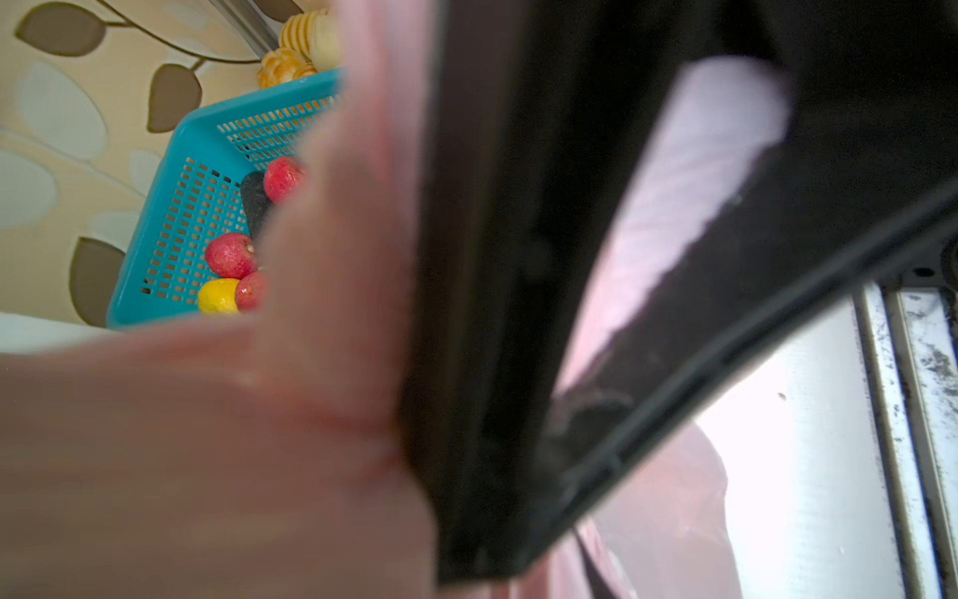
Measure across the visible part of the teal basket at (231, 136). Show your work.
Real size ≈ 28.7 cm
Edge pixels: (115, 328), (274, 87)
Apparent size = √((274 − 115)² + (328 − 87)²) = 289 px
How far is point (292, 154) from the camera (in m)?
0.431
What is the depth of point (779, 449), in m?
0.233
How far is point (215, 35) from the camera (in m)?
0.509
